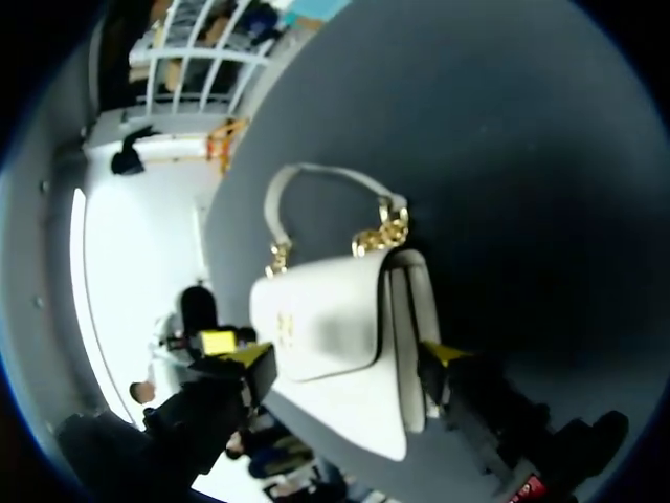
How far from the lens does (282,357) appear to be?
0.175 meters

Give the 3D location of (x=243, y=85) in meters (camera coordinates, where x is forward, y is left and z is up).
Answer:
(2.110, 1.414, 2.418)

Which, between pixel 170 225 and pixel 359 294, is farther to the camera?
pixel 170 225

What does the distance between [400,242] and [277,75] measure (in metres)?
2.542

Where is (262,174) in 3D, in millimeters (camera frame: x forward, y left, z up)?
(295, 124, 128)

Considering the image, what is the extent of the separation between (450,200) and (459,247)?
0.028m

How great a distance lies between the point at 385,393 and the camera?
0.324 feet

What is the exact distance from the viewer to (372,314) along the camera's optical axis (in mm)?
100

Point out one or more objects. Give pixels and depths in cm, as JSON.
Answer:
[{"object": "bag", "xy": [326, 335], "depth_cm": 12.6}]

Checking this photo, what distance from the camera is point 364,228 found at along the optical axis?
0.169 m

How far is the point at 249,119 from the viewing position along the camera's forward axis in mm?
2206

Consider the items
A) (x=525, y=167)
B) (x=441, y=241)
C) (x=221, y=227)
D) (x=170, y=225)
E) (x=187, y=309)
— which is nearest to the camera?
(x=525, y=167)

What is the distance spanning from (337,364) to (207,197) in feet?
9.962

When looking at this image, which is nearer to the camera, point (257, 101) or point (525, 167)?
point (525, 167)

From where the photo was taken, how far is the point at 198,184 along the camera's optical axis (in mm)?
2323

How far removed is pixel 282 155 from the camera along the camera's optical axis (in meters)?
0.247

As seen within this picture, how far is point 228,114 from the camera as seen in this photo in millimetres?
2561

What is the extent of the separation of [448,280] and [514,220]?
54 mm
